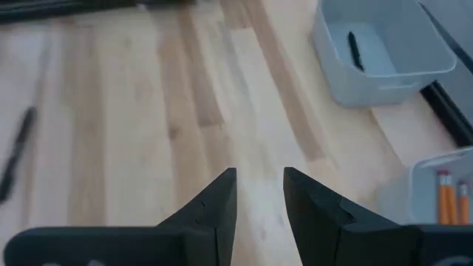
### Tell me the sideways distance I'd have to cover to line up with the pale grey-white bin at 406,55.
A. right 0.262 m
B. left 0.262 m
A

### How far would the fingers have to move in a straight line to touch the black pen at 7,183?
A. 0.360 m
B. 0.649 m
A

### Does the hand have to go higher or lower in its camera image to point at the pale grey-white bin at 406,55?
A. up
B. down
A

